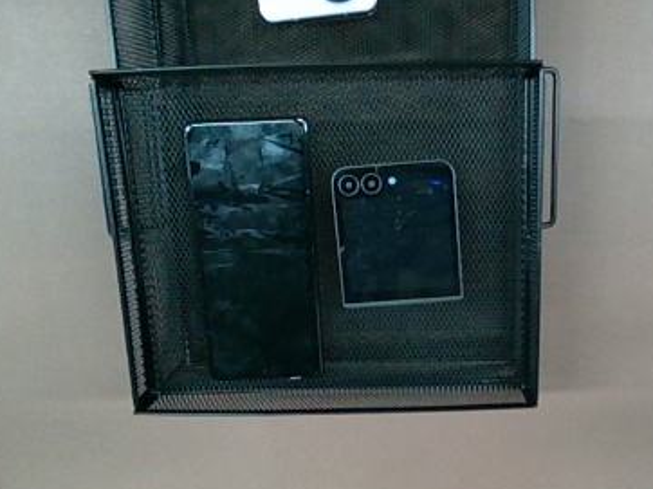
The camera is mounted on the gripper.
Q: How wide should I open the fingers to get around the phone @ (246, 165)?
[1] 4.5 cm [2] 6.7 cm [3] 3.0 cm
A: [2] 6.7 cm
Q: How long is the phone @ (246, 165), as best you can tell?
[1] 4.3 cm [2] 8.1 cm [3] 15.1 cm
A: [3] 15.1 cm
